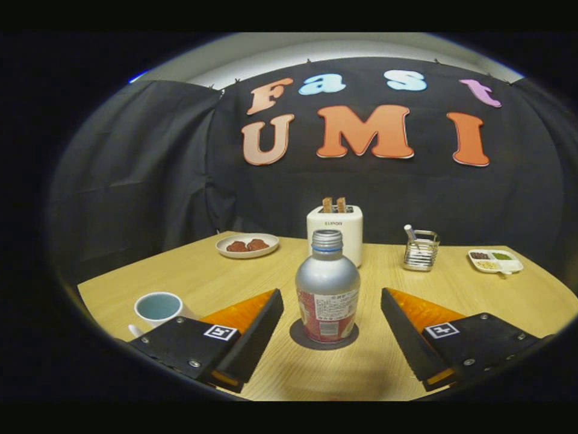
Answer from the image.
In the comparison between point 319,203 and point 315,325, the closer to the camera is point 315,325.
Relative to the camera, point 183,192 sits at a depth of ninety-two centimetres.
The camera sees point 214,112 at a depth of ninety-eight centimetres.
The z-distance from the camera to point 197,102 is eighty-six centimetres.
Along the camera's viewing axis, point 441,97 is forty-seven centimetres out.
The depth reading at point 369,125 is sixty-four centimetres.
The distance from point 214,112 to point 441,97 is one hundred nineteen centimetres.
